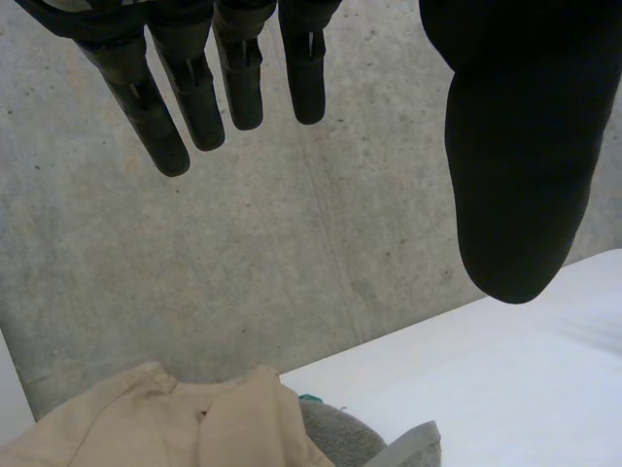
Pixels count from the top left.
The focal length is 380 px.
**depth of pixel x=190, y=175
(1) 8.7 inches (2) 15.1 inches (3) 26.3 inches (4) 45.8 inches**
(3) 26.3 inches

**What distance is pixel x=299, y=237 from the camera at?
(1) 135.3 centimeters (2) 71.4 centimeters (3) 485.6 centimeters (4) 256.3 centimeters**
(2) 71.4 centimeters

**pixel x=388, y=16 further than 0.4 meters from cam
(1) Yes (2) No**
(1) Yes

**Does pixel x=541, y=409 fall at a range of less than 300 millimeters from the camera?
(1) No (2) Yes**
(1) No

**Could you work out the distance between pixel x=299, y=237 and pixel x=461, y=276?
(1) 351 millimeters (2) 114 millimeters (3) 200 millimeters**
(1) 351 millimeters

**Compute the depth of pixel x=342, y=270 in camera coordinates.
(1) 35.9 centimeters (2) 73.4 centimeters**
(2) 73.4 centimeters

